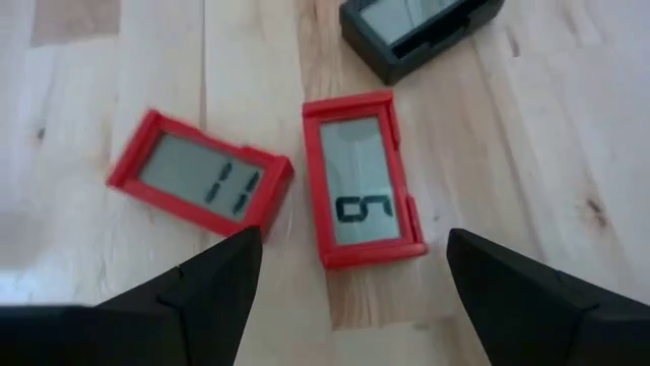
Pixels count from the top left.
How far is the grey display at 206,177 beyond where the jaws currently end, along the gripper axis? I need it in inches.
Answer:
0.8
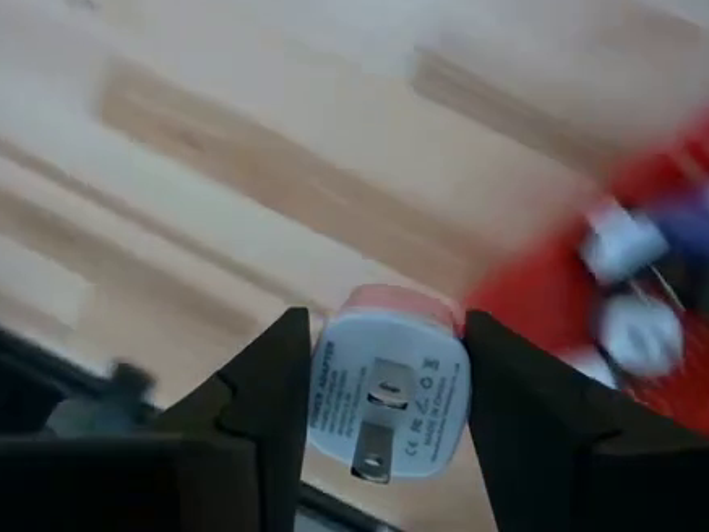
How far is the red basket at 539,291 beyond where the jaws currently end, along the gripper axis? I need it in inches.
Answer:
6.1
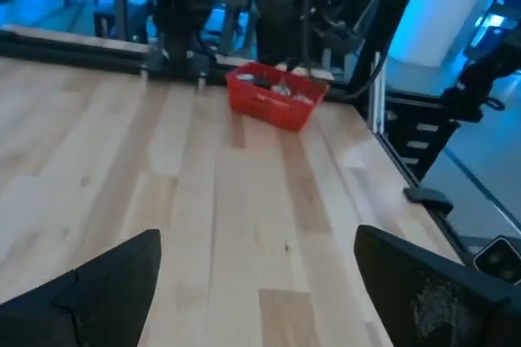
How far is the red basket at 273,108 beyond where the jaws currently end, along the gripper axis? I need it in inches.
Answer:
16.9
